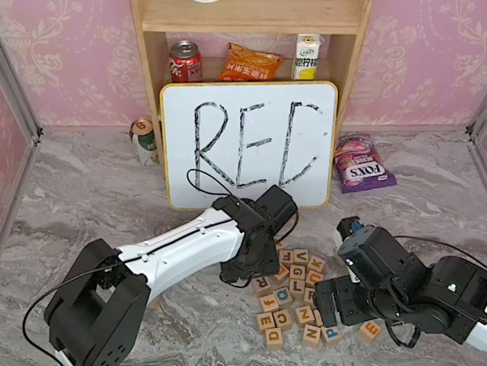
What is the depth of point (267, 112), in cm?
91.7
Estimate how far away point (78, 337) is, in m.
0.50
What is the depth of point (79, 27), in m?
1.03
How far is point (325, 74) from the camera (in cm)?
104.3
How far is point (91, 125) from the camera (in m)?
1.26
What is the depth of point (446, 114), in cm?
123.9
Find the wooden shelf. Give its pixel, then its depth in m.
(337, 4), 0.842 m
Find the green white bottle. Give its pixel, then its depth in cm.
(143, 133), 107.3 cm
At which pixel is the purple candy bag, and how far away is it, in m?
(360, 166), 1.108 m
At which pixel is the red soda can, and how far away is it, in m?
(184, 57), 0.908 m
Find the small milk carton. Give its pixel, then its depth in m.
(308, 47), 0.896 m
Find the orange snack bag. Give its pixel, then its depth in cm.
(240, 64), 99.5 cm
